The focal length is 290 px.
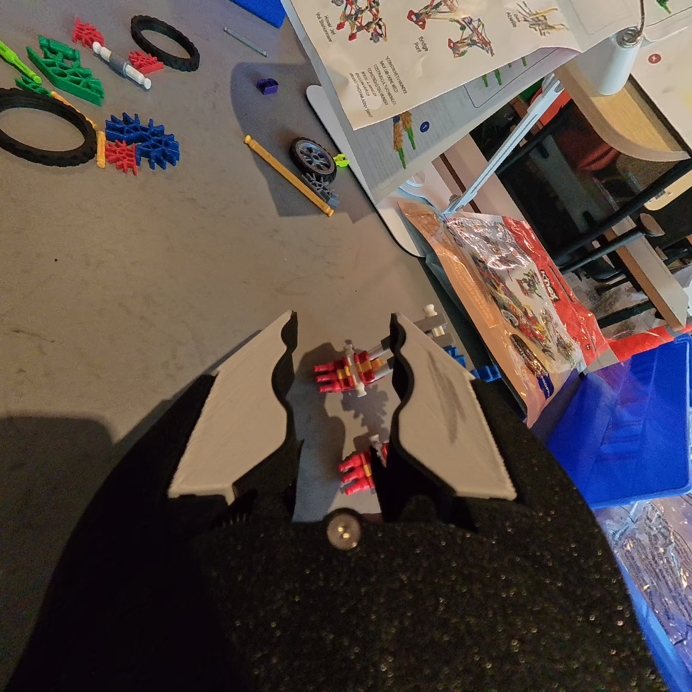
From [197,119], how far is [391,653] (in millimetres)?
299

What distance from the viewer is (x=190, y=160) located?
19.9 cm

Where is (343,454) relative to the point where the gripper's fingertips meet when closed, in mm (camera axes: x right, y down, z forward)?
(-2, 79, 20)

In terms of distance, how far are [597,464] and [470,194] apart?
0.275 metres

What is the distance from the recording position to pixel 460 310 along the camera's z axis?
294 mm

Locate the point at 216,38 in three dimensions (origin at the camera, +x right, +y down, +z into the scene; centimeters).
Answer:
(-11.9, -28.1, 26.6)

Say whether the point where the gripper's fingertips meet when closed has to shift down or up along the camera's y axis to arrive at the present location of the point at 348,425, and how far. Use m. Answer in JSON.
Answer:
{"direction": "down", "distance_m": 0.064}

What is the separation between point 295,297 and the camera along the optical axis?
0.651 ft

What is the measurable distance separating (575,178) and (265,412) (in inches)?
58.44

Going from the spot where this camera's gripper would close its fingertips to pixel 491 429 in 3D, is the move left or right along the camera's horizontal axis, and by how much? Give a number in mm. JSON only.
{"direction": "right", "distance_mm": 37}

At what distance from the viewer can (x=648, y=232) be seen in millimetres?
1043

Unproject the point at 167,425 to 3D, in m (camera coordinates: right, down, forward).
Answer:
(-0.046, 0.021, 0.075)

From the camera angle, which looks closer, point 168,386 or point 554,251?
point 168,386

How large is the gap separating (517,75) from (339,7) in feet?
0.373

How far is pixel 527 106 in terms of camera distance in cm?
134.4

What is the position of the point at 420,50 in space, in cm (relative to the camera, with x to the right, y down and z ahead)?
(4.1, -16.2, 15.9)

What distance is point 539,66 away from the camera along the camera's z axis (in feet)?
0.571

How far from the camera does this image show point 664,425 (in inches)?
7.92

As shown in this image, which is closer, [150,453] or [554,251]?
[150,453]

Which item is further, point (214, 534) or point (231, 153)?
point (231, 153)

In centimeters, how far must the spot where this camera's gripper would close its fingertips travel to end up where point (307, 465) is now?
8.3

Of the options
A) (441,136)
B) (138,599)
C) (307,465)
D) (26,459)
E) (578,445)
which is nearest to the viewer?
(138,599)

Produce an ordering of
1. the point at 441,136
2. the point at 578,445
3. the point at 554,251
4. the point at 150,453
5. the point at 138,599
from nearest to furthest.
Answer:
the point at 138,599
the point at 150,453
the point at 441,136
the point at 578,445
the point at 554,251

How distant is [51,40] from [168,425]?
259 millimetres

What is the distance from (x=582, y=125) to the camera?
1.174 metres

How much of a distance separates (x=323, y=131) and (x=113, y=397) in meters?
0.308

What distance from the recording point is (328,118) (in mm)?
306
